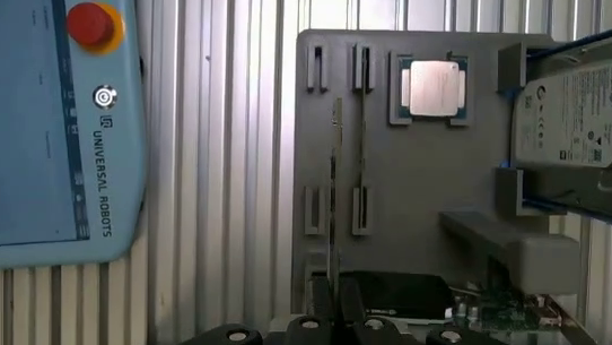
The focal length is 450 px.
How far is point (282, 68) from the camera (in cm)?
36.2
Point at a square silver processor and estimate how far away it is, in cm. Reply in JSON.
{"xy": [435, 88], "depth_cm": 34.0}
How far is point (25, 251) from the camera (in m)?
0.33
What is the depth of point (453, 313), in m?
0.29
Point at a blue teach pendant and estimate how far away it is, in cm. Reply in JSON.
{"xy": [28, 70], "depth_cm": 32.5}
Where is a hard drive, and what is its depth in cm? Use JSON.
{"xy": [588, 121], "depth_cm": 25.9}
